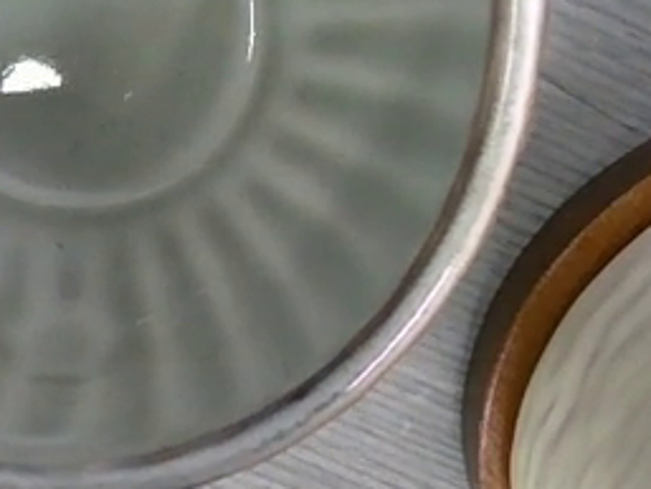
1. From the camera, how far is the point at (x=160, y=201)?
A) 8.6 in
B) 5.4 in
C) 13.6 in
B
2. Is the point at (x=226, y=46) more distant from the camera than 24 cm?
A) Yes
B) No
B
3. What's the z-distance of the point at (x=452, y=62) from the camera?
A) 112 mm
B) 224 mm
A
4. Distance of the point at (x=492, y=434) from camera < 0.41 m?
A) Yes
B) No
A
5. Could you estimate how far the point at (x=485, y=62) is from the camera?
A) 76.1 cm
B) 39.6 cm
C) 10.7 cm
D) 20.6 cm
C
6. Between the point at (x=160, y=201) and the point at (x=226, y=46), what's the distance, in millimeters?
21 mm
